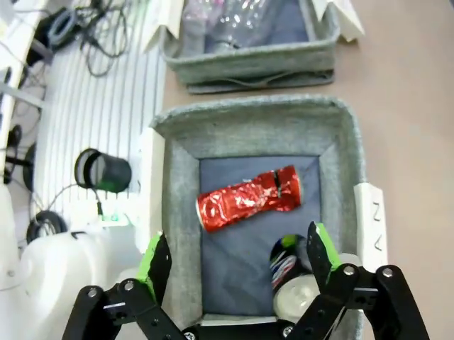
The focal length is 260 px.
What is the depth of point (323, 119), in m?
0.286
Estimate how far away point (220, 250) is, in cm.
33.3
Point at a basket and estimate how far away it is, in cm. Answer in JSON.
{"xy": [247, 122], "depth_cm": 30.9}
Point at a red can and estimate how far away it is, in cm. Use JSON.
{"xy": [247, 198], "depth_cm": 29.5}
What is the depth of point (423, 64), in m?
0.312
